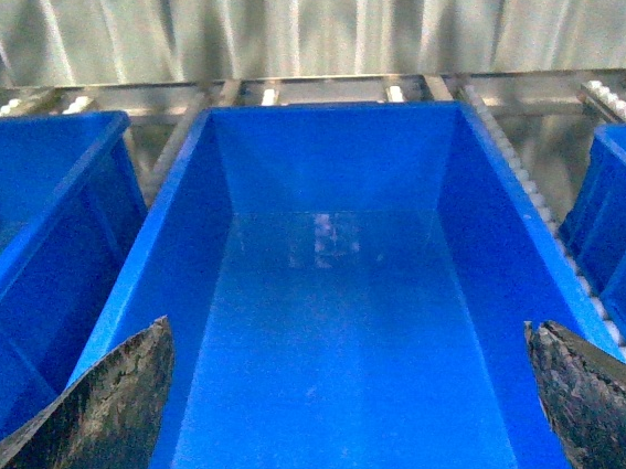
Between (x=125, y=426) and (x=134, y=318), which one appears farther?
(x=134, y=318)

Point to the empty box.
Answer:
(333,112)

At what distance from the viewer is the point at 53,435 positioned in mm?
66

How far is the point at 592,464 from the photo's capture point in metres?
0.08

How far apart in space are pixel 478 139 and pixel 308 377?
350mm

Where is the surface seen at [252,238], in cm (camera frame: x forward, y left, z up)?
(65.3, 9.0, -0.7)

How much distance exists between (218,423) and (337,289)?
0.22 m

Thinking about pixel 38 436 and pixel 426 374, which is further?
pixel 426 374

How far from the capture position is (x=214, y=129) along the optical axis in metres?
0.63

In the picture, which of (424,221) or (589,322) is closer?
(589,322)

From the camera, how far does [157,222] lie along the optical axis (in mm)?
422

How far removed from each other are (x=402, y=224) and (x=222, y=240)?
269 mm

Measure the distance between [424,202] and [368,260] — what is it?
0.15 m

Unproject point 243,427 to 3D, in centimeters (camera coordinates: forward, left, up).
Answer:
(42.2, 6.7, -18.7)

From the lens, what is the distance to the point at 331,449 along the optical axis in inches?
15.84

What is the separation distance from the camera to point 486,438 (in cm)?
39.8

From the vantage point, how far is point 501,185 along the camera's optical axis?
463 millimetres

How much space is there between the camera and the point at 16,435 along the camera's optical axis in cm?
6.7
